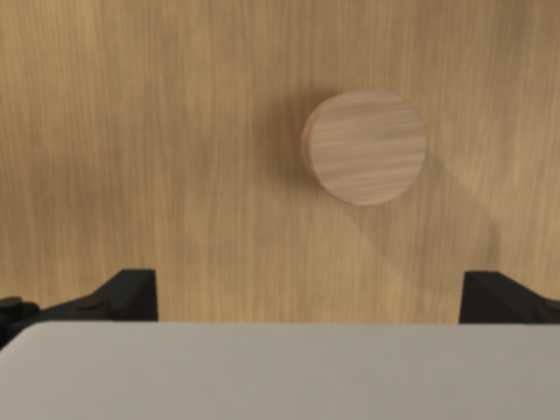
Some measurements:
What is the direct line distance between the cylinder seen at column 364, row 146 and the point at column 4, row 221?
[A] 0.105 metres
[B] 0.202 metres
B
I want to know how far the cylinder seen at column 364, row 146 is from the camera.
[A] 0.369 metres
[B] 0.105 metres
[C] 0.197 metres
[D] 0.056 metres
C
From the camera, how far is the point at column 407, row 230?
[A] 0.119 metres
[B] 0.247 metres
B
